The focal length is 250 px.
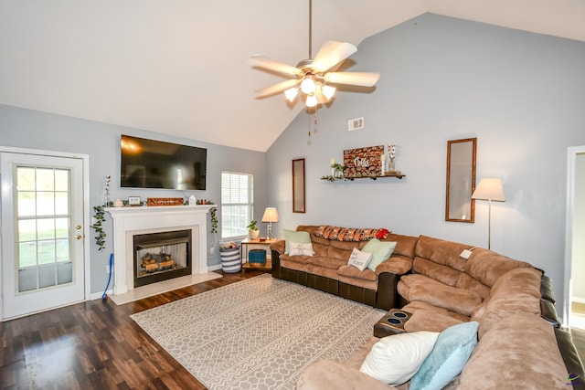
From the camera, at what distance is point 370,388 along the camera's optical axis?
120 centimetres

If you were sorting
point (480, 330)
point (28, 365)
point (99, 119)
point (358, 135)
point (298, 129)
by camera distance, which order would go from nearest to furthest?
point (480, 330) → point (28, 365) → point (99, 119) → point (358, 135) → point (298, 129)

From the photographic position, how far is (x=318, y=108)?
205 inches

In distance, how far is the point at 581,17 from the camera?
2176 mm

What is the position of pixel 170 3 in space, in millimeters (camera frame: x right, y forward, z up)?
(-1332, 2758, 2096)

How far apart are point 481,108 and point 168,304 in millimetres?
5094

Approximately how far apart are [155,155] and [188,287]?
7.57 feet

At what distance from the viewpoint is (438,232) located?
12.5 ft

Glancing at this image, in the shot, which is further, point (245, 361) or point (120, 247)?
point (120, 247)

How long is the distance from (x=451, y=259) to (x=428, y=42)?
3.19m

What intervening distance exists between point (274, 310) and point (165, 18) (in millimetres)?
3824

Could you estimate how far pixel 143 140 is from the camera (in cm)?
418

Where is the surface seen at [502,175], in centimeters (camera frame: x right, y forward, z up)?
(270, 325, 25)

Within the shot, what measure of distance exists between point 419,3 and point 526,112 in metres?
2.04

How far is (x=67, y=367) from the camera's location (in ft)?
7.58

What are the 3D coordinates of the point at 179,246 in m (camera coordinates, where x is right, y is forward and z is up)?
(-2.17, 4.86, -0.99)

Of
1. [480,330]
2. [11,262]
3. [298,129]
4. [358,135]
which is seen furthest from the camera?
[298,129]

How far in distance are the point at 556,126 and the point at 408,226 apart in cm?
212

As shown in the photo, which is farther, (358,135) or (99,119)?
(358,135)

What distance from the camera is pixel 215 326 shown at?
300cm

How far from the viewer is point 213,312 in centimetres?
334

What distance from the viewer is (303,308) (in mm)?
3496

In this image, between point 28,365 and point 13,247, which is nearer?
point 28,365
